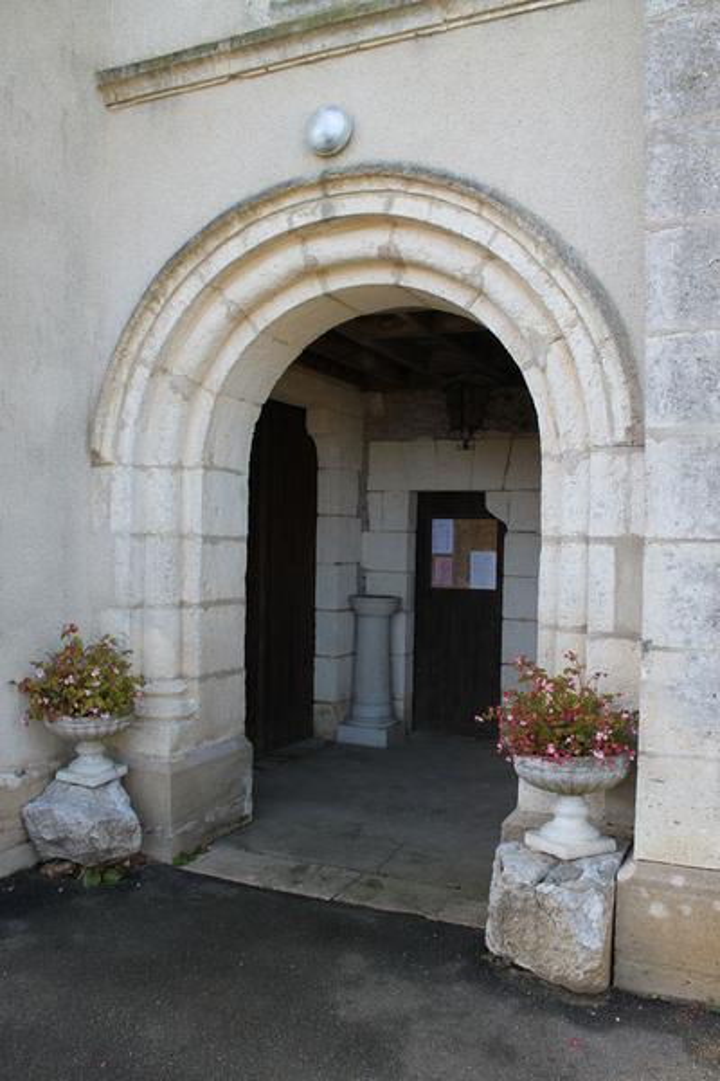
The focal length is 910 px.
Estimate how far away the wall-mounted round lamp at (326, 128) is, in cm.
342.2
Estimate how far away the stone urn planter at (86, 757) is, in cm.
362.5
